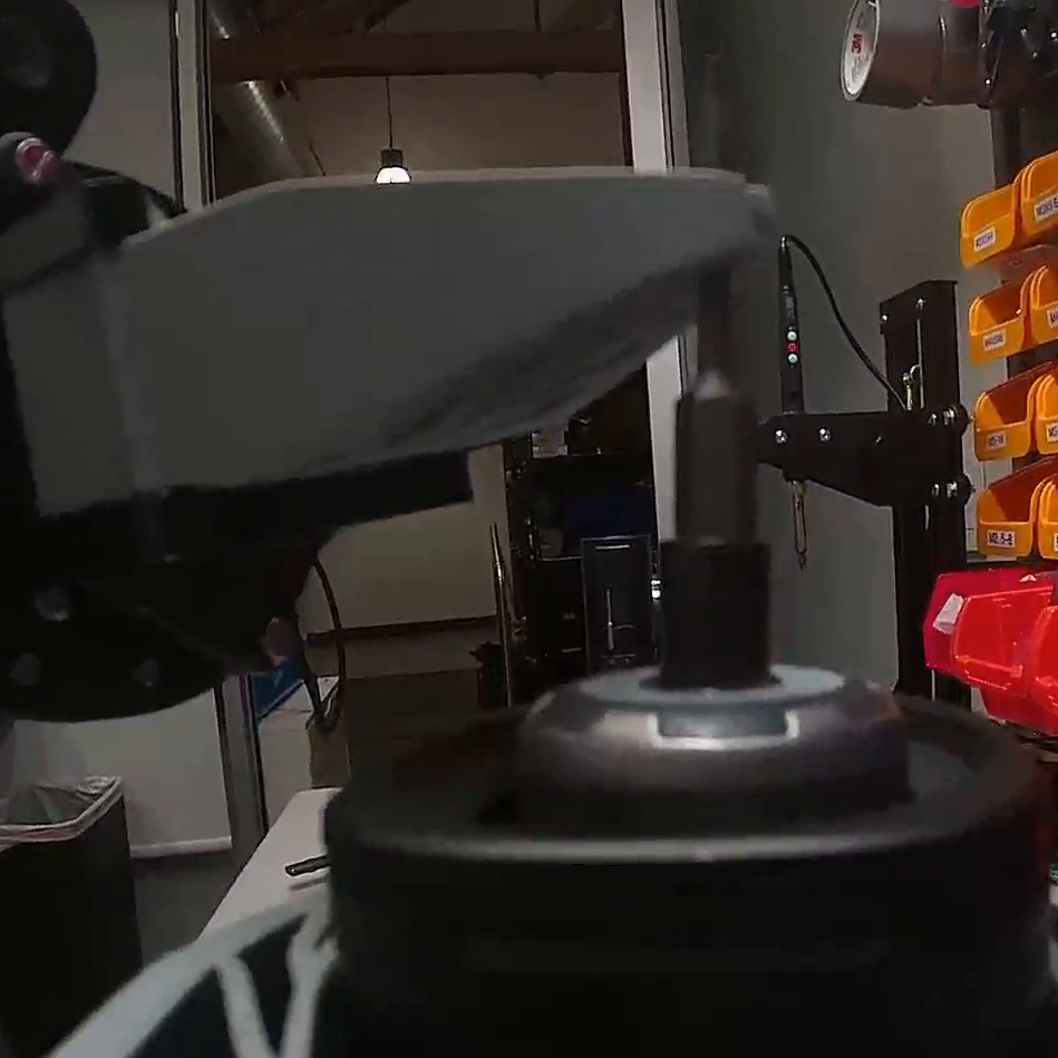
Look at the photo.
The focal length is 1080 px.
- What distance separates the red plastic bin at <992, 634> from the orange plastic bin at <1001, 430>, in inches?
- 9.0 inches
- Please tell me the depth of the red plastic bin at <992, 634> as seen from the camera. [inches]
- It's about 25.2 inches away.
